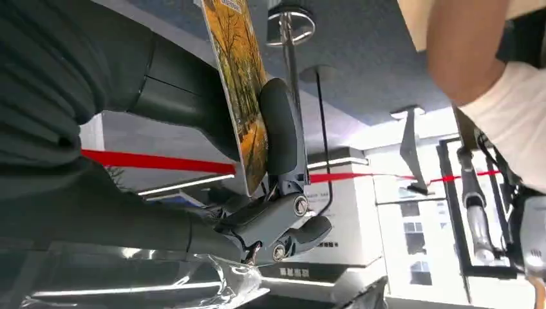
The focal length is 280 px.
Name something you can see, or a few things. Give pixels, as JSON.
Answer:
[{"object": "thin card", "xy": [241, 90]}]

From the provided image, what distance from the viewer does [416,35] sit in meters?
0.434

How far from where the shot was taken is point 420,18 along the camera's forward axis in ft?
1.289

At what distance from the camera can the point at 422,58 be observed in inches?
84.42

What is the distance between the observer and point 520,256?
4.545 ft

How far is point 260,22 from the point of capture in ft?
4.337

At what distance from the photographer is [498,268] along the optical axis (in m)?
4.826

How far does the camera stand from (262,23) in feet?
4.367

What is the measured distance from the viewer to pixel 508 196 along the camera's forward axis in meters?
1.510
